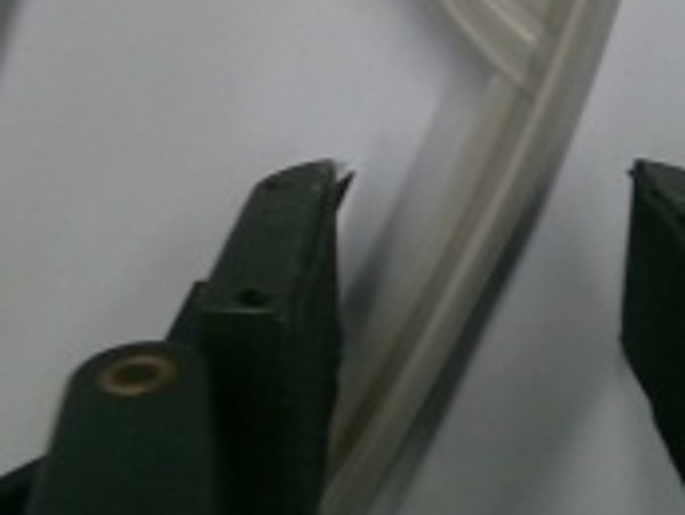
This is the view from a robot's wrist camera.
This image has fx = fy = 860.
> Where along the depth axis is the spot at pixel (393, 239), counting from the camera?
116 millimeters.
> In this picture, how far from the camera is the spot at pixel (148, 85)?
123 millimeters.
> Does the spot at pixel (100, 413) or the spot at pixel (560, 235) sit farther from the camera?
The spot at pixel (560, 235).
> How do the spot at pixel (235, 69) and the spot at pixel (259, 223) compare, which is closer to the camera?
The spot at pixel (259, 223).
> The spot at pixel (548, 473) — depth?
110 millimeters.
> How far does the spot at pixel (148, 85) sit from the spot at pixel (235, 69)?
13 millimeters.
